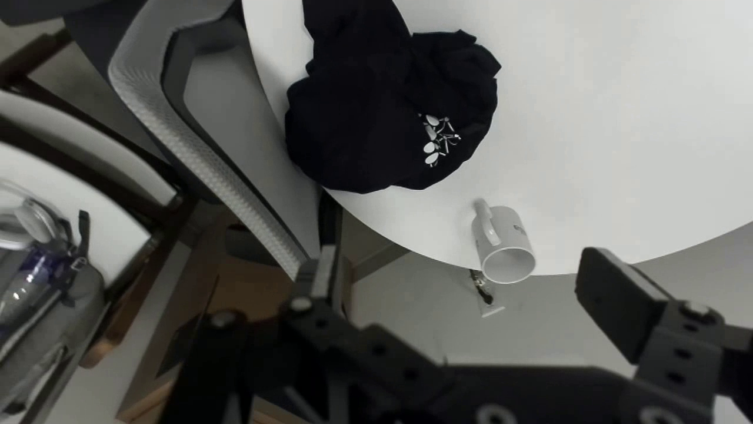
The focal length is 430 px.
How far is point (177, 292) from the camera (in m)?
1.519
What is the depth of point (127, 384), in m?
1.289
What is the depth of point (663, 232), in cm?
73.8
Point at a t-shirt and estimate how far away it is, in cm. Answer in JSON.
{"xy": [365, 112], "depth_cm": 52.0}
